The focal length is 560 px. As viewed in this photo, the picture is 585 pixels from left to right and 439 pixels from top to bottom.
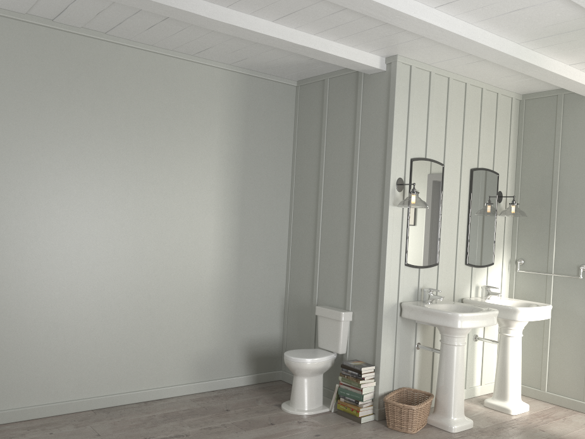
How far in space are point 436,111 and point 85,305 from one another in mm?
3138

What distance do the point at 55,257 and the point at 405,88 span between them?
2902 mm

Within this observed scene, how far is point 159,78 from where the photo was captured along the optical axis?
433cm

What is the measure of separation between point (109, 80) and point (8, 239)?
1.36 meters

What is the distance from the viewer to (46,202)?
12.5 feet

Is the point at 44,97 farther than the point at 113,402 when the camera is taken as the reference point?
No

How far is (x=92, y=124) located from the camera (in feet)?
13.1

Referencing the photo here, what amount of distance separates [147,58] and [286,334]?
2.70 meters

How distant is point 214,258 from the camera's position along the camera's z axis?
15.4 ft

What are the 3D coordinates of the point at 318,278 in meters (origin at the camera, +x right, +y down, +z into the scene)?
(0.22, 0.51, 4.88)

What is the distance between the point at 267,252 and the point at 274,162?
0.81 metres

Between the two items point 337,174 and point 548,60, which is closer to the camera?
point 548,60

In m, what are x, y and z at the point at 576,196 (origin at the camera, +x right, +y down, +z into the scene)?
(2.44, -0.20, 5.03)

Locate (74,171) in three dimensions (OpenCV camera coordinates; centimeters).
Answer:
(-157, -34, 391)

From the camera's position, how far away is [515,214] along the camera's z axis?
200 inches

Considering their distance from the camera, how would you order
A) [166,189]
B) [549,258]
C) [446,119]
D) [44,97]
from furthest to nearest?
[549,258], [446,119], [166,189], [44,97]

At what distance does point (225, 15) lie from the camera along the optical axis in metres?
3.45

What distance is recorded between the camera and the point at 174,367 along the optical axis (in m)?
4.49

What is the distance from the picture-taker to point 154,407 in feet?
13.8

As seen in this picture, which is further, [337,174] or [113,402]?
[337,174]

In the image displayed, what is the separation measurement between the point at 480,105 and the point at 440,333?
2.05m

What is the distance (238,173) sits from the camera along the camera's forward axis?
4.83 m

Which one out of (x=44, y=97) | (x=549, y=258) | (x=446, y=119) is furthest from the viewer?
(x=549, y=258)
